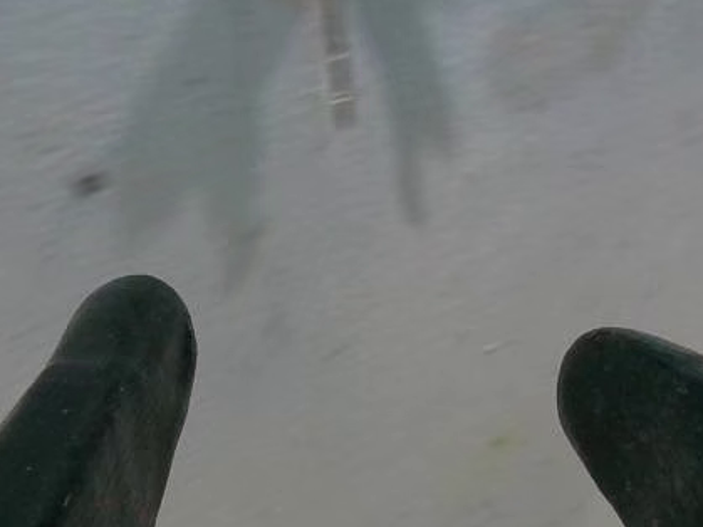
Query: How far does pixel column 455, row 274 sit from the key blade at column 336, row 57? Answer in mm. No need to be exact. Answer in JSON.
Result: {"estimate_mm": 101}
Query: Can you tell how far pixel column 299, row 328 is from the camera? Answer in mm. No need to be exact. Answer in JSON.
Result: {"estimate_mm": 254}
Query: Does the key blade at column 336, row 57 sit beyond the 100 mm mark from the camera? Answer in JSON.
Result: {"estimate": true}
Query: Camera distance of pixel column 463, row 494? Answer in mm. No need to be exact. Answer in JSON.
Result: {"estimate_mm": 337}
